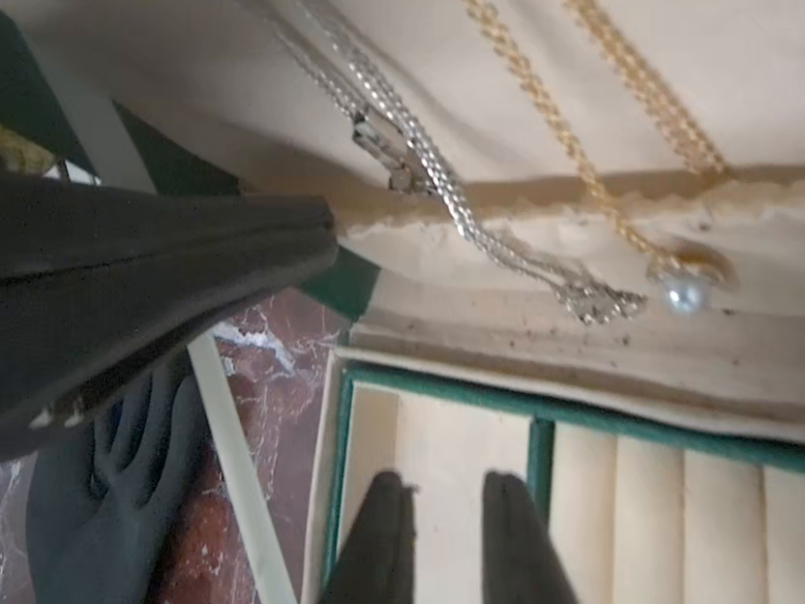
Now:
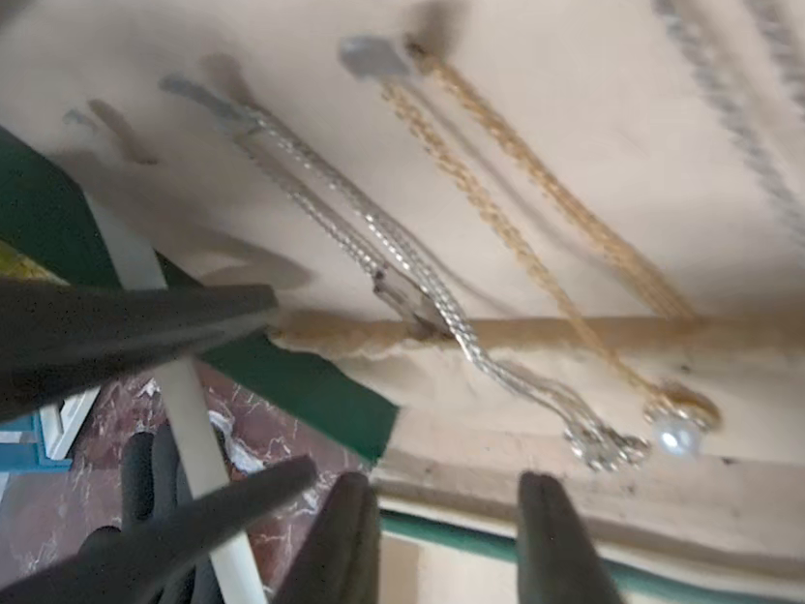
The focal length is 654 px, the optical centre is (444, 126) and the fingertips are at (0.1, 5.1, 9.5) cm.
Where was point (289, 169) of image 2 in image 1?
out of view
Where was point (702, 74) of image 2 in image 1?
out of view
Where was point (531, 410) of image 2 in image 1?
[522, 277]
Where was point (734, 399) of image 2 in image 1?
[752, 255]
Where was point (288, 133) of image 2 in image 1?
out of view
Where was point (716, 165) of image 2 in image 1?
out of view
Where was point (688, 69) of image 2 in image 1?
out of view
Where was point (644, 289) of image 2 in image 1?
[670, 132]
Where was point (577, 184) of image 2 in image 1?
out of view
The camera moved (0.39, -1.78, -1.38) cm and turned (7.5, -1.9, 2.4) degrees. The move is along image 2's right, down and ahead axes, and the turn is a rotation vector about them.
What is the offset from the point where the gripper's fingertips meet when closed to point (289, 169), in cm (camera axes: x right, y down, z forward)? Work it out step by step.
Same point in image 1: out of view, so can't triangulate
Estimated depth ~ 12.5 cm
Right of the camera = (x - centre x) * depth / focal length = (289 - 444) * 12.5 / 654 = -3.0 cm
Down from the camera = (y - centre y) * depth / focal length = (169 - 126) * 12.5 / 654 = 0.8 cm
From the fingertips = (right, down, depth) - fingertips = (-3.0, 0.8, 12.5) - (0.1, 5.1, 9.5) = (-3.1, -4.3, 3.0) cm
Between the fingers? no
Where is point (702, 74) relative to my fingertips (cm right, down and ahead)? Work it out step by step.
Same point in image 1: out of view, so can't triangulate
Estimated depth ~ 7.6 cm
Right of the camera = (x - centre x) * depth / focal length = (702 - 444) * 7.6 / 654 = 3.0 cm
Down from the camera = (y - centre y) * depth / focal length = (74 - 126) * 7.6 / 654 = -0.6 cm
From the fingertips = (right, down, depth) - fingertips = (3.0, -0.6, 7.6) - (0.1, 5.1, 9.5) = (2.9, -5.7, -1.9) cm
Between the fingers? no
